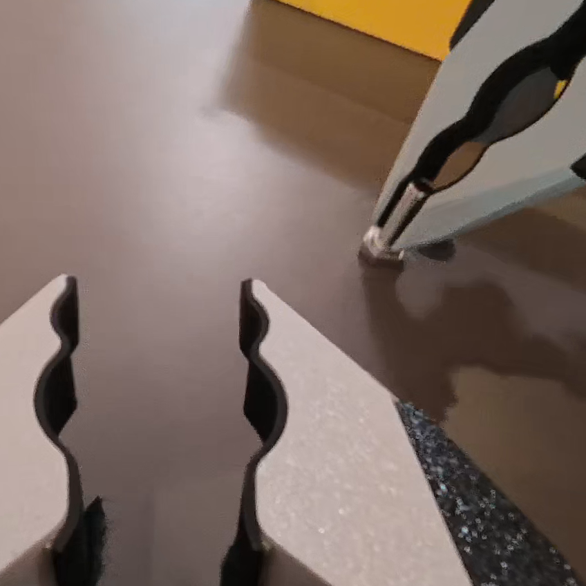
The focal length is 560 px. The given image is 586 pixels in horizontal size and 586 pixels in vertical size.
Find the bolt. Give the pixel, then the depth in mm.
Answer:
(403, 206), 232 mm

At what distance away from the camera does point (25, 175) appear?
232 mm

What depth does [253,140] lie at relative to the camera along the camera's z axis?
0.287m

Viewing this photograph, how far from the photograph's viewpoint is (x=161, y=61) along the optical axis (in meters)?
0.316

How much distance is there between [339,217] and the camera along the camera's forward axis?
0.870 feet

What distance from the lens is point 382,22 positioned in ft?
1.217

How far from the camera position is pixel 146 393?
18.2 centimetres

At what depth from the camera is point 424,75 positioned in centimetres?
36.4
